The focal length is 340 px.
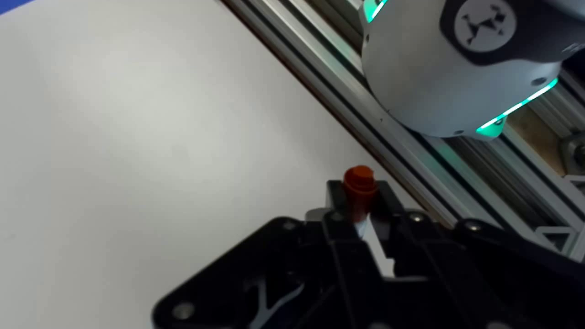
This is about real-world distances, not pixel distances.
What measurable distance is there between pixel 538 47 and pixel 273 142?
0.682 feet

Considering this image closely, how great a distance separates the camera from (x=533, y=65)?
229 mm

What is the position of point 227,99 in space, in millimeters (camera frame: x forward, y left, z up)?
(316, 63, 63)

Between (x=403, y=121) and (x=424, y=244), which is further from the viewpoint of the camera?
(x=403, y=121)

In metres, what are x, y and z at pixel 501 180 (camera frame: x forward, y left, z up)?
(0.341, -0.211, -0.015)

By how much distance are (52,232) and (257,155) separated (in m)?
0.167

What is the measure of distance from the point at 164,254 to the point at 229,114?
13.4 cm

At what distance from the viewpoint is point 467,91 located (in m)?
0.260

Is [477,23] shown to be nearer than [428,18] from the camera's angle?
Yes

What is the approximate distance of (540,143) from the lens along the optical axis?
39.8 centimetres

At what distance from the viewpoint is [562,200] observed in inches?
13.33

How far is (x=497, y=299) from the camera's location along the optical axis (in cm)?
7.7

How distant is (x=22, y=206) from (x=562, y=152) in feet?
1.780

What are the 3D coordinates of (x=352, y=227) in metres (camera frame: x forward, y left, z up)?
(0.121, -0.021, -0.022)

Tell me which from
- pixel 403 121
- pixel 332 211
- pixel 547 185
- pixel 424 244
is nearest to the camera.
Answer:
pixel 424 244

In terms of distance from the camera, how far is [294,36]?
31.7cm

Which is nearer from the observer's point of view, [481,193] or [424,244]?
[424,244]

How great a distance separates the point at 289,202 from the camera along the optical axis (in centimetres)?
30.1

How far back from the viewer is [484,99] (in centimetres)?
26.7

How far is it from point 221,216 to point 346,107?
0.519ft

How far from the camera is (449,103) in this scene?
10.87 inches

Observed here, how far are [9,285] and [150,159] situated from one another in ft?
0.414

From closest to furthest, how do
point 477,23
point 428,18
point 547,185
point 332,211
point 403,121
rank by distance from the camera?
point 332,211
point 477,23
point 428,18
point 403,121
point 547,185
